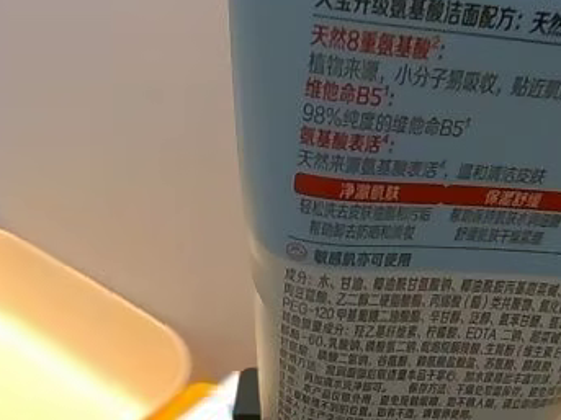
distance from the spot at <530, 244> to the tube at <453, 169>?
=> 1.6 cm
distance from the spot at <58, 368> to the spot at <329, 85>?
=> 47.5 cm
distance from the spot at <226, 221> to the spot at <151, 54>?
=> 10.8 cm
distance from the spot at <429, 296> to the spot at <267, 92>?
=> 3.4 cm
